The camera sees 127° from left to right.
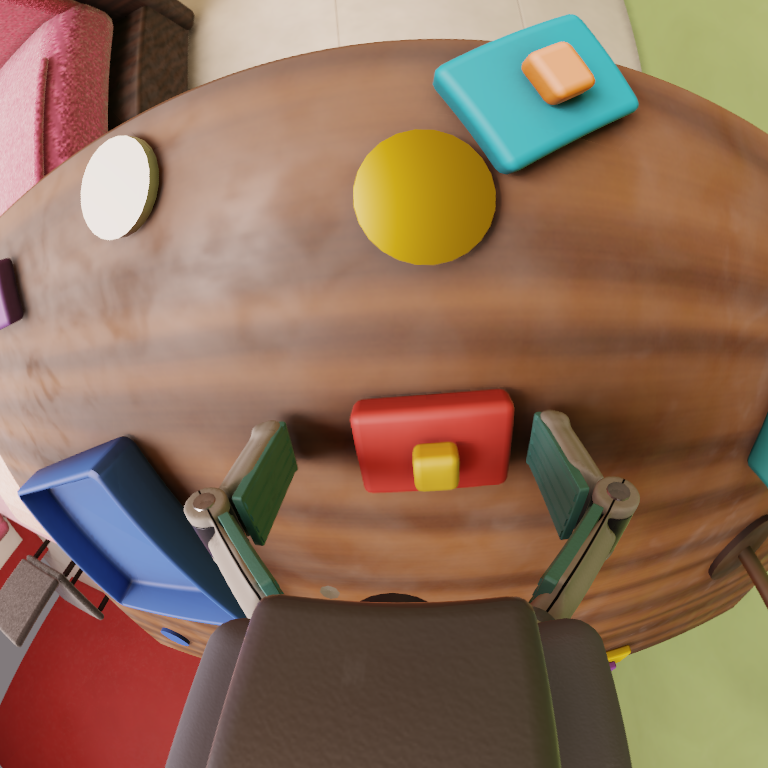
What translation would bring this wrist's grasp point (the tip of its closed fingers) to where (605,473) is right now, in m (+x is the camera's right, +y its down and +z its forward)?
(0.101, 0.022, 0.011)

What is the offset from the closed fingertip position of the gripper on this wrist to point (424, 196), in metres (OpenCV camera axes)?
(0.002, -0.080, -0.040)

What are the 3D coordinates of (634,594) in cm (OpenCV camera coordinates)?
(22.1, 18.6, 20.9)

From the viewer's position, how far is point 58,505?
0.198 m

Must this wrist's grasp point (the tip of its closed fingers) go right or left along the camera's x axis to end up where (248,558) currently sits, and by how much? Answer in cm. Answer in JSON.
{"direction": "left", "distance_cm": 4.4}

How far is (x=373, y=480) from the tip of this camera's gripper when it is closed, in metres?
0.021

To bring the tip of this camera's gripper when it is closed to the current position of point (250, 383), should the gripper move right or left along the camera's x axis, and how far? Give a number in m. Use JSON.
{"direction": "left", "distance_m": 0.065}

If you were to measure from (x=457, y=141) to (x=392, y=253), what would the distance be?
0.042m

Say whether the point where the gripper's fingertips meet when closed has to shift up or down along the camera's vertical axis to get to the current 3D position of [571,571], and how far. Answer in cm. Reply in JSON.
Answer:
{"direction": "down", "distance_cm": 2.0}

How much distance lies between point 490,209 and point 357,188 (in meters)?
0.041

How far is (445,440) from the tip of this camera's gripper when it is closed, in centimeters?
1.7

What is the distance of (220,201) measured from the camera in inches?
4.00

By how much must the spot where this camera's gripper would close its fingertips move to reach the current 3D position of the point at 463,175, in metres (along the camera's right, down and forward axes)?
(0.014, -0.086, -0.044)

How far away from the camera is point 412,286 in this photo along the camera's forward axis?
11.3cm

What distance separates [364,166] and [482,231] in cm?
4.1

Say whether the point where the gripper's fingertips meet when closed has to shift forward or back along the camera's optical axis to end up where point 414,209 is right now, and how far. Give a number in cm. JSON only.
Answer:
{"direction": "back", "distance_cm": 3.8}

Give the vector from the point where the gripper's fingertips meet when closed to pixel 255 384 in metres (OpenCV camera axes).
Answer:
(-0.063, -0.023, 0.000)

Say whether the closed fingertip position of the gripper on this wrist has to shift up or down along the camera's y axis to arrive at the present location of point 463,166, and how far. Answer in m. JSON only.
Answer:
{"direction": "up", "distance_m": 0.089}

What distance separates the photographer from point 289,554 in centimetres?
18.7

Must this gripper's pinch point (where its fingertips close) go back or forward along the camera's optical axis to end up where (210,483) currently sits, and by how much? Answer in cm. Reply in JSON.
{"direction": "forward", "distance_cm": 3.0}
